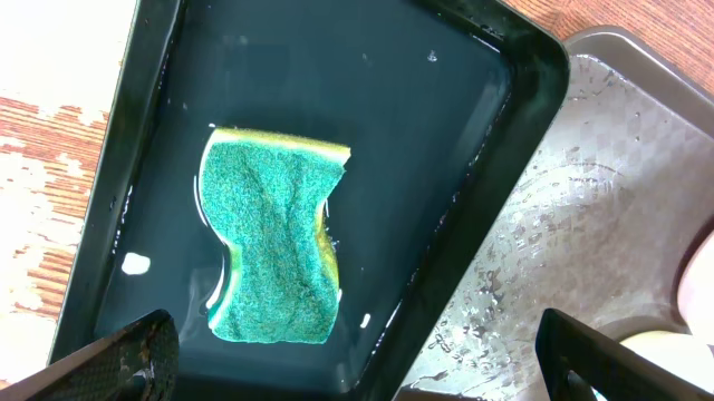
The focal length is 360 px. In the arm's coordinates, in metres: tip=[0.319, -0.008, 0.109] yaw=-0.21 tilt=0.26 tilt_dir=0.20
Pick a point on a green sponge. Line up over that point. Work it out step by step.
Green sponge: at (271, 173)
Spot straight below the gripper: (311, 207)
Error right in the image ≈ -0.017 m
Error up in the image ≈ 0.018 m
Image right, in the arm's axes = (cos(yaw), sin(yaw)) = (cos(-0.21), sin(-0.21)) = (0.978, -0.208)
Image up, in the arm's axes = (-sin(yaw), cos(yaw)) = (0.208, 0.978)
Move = error right × image right + error up × image up = -0.017 × (0.978, -0.208) + 0.018 × (0.208, 0.978) = (-0.013, 0.021) m
New position = tip + move = (0.319, -0.008) + (-0.013, 0.021) = (0.306, 0.013) m
Length of the move = √((-0.013)² + 0.021²) = 0.025 m
Lined up already (within 0.02 m)? 0.025 ≥ 0.02, so no
